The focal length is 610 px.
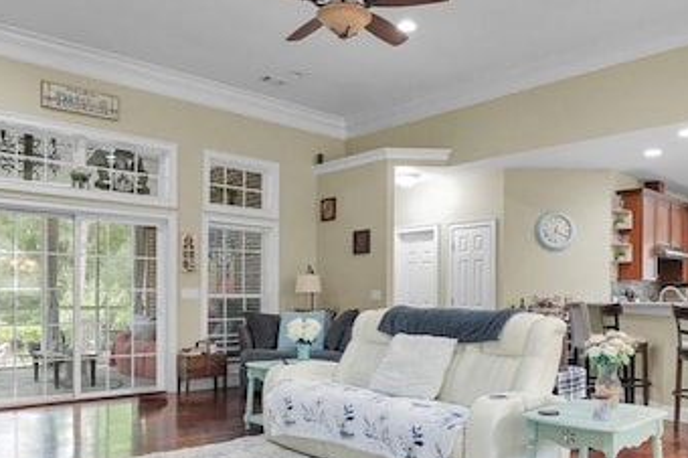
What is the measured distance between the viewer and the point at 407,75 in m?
6.88

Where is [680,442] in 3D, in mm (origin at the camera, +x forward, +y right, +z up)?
(4172, 2543, -1603)

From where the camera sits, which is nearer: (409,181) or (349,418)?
(349,418)

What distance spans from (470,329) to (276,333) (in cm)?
375

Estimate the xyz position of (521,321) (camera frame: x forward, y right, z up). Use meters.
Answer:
(3.48, 1.06, -0.55)

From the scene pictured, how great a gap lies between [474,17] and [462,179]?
278 centimetres

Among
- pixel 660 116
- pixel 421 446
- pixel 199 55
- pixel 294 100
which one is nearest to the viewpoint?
pixel 421 446

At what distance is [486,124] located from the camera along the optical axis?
22.6ft

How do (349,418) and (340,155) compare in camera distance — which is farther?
(340,155)

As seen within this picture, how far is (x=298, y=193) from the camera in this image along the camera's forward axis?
824cm

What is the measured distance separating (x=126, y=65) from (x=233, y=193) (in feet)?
5.89

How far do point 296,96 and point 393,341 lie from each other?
4.54 metres

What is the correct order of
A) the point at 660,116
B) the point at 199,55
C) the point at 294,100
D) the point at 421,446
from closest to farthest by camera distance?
the point at 421,446 < the point at 660,116 < the point at 199,55 < the point at 294,100

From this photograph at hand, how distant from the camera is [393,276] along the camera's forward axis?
739 centimetres

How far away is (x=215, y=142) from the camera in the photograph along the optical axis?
7.56 m

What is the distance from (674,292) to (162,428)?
6548mm

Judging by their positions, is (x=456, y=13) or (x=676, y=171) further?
(x=676, y=171)

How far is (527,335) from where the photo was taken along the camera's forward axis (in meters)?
3.38

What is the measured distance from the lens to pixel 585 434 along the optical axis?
2554 millimetres

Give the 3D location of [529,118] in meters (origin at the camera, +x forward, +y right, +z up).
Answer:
(6.45, 1.99, 1.16)

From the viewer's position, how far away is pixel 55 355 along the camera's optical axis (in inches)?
252

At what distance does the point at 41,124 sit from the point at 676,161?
22.2 ft

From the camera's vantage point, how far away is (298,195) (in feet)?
27.0
